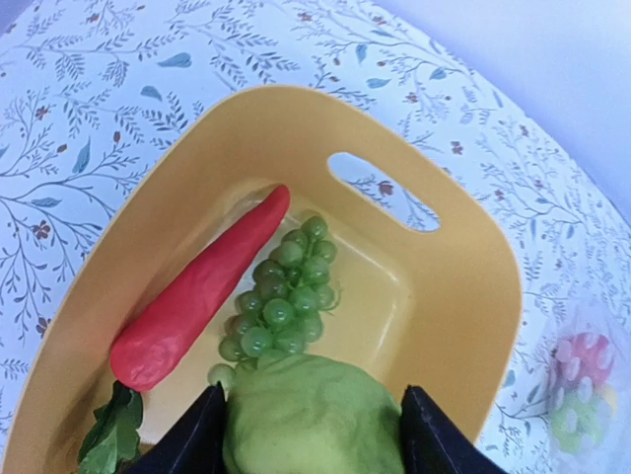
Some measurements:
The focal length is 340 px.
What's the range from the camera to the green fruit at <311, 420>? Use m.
0.072 m
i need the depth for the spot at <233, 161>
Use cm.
20.6 cm
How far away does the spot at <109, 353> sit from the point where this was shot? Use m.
0.185 m
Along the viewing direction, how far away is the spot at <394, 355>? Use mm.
251 mm
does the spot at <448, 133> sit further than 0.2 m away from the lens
yes
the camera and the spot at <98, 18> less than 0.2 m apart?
no
